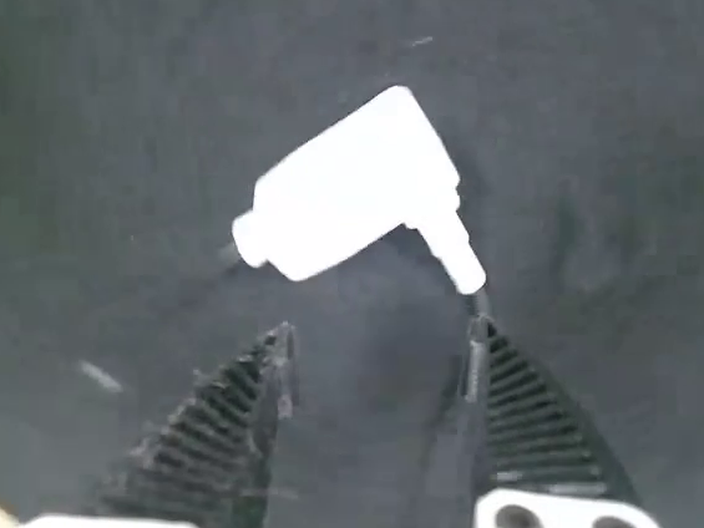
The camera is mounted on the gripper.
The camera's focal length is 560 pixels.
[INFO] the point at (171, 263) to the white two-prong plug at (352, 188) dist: 2.5 inches
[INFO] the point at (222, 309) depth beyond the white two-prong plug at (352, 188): 1.4 inches
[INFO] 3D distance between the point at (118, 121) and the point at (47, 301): 2.4 inches
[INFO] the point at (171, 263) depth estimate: 6.6 inches
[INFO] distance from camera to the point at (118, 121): 6.0 inches
